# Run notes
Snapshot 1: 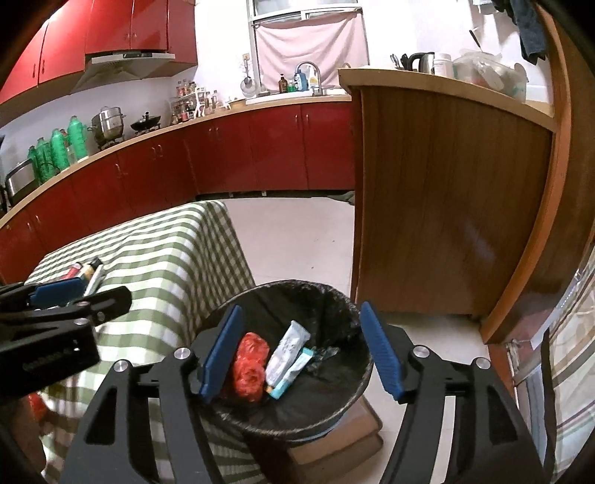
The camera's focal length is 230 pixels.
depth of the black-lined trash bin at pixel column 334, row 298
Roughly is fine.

308 millimeters

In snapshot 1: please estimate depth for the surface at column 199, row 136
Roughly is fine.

1607 millimeters

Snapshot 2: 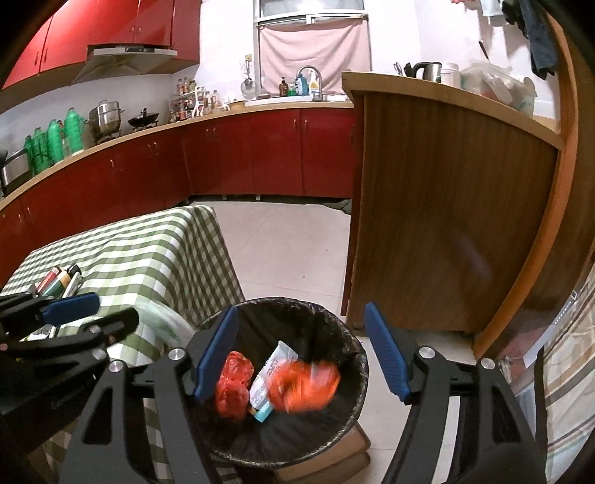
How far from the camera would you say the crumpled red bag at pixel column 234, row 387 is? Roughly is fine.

234 millimeters

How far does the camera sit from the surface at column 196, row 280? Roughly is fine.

321 millimeters

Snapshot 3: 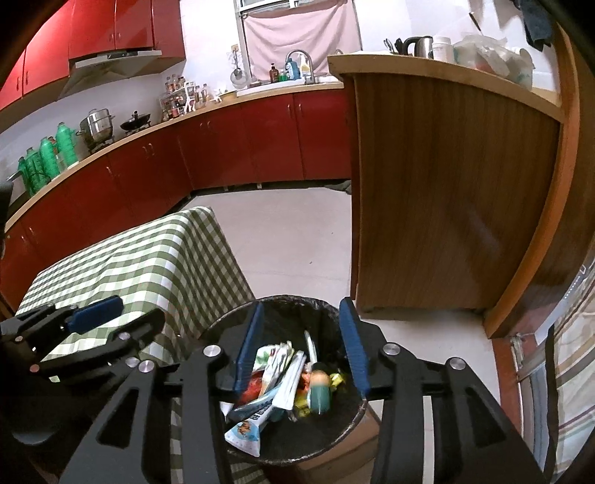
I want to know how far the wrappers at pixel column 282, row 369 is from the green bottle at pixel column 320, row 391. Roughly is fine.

61 millimeters

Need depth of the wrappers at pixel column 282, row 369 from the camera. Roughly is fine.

269 millimeters

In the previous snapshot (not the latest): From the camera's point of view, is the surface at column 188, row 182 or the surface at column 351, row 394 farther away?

The surface at column 188, row 182

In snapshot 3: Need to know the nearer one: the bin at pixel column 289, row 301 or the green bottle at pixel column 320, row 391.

The green bottle

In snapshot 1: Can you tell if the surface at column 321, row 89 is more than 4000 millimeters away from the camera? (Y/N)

N

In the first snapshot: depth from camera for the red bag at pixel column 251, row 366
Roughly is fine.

276 millimeters

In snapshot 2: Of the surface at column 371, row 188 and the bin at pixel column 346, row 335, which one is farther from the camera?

The surface at column 371, row 188

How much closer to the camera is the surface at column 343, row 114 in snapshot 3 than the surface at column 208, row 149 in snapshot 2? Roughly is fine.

336 millimeters

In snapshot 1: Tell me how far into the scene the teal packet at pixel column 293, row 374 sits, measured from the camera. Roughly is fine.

287 millimeters

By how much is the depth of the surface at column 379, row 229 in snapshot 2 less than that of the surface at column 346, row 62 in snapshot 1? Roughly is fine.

978 millimeters

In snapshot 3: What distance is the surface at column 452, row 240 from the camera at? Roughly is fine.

506 millimeters

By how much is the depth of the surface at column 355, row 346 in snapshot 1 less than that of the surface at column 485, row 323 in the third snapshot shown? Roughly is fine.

367 millimeters

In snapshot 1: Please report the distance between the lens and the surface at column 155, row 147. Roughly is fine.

1350 millimeters

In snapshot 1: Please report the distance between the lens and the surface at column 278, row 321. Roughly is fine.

341 millimeters

